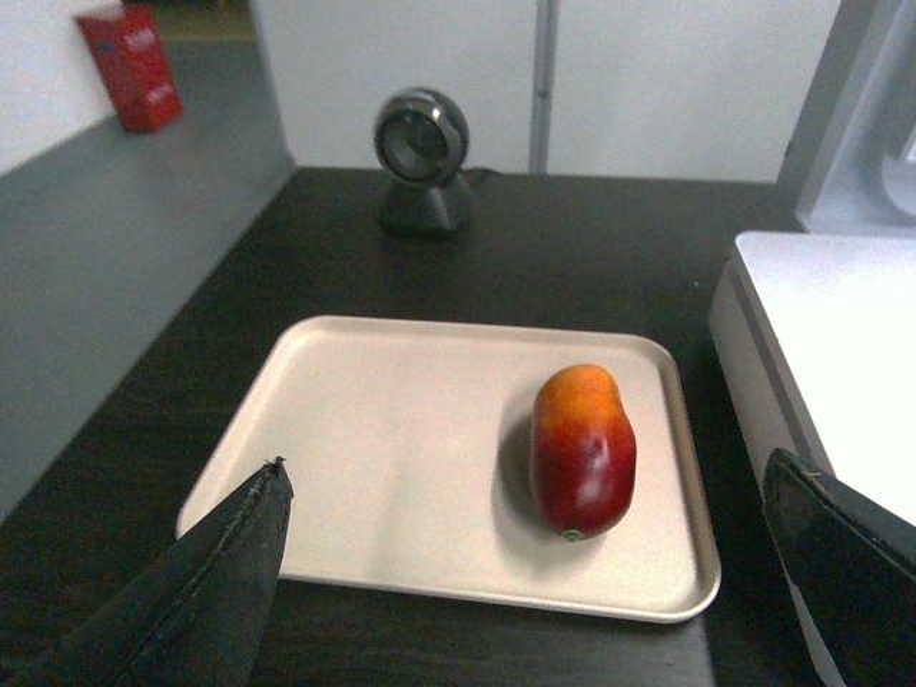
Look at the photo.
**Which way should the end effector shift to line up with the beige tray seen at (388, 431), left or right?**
left

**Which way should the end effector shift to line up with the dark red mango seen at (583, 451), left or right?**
right

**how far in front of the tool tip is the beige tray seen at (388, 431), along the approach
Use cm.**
23.6

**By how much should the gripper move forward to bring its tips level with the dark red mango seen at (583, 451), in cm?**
16.2

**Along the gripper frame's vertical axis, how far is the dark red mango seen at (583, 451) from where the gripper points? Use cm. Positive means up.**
-12.9

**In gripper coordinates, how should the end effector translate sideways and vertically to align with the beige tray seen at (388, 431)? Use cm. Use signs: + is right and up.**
-6.4, -17.3

